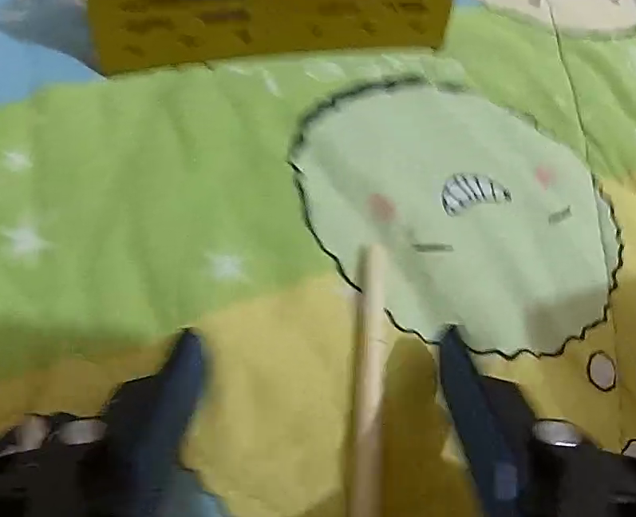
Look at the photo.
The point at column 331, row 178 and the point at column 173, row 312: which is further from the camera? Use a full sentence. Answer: Ranking the point at column 331, row 178 and the point at column 173, row 312 by depth, the farther comes out as the point at column 331, row 178.
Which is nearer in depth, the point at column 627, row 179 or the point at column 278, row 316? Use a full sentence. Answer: Between the point at column 627, row 179 and the point at column 278, row 316, the one closer to the camera is the point at column 278, row 316.
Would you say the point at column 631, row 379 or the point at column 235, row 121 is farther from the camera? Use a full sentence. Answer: Checking the point at column 631, row 379 against the point at column 235, row 121, the farther from the camera turns out to be the point at column 235, row 121.
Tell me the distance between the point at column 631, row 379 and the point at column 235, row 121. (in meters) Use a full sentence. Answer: The point at column 235, row 121 lies at a distance from the point at column 631, row 379 of about 0.157 meters.
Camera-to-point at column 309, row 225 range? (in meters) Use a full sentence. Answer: The point at column 309, row 225 lies at roughly 0.146 meters from the camera.
